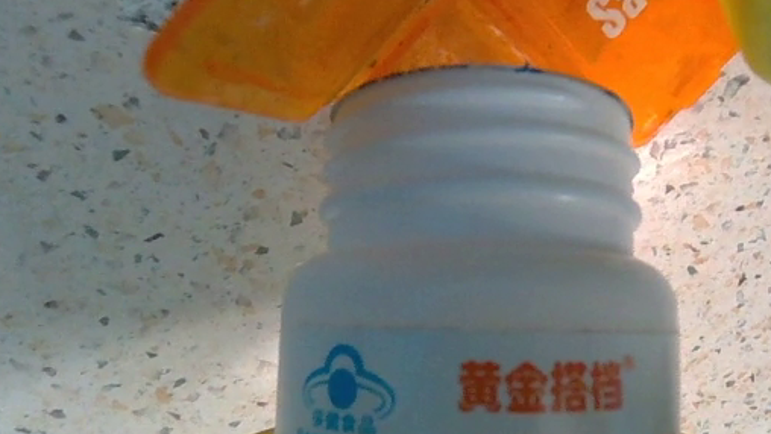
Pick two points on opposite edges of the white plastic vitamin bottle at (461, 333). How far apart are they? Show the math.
True span ≈ 4.1 cm
Endpoints: (283, 333), (676, 333)
Apparent span = 676 - 283 = 393 px
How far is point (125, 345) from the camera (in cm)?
10.8
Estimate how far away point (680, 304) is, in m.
0.139
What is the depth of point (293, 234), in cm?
10.8
